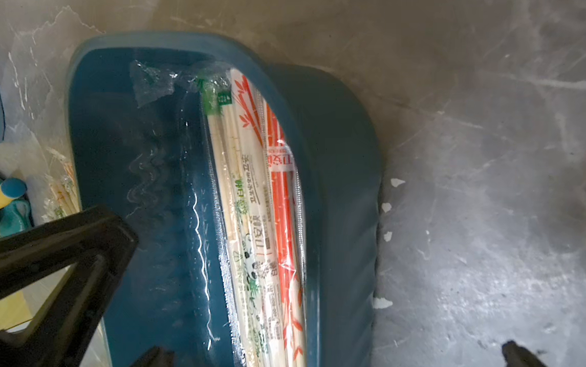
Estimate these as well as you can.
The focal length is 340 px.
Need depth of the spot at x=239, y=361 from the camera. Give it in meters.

0.248 meters

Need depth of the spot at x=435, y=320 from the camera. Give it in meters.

0.156 meters

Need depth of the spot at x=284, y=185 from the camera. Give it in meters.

0.173 meters

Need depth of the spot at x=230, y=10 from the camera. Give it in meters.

0.190 meters

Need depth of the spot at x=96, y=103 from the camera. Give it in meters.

0.189 meters

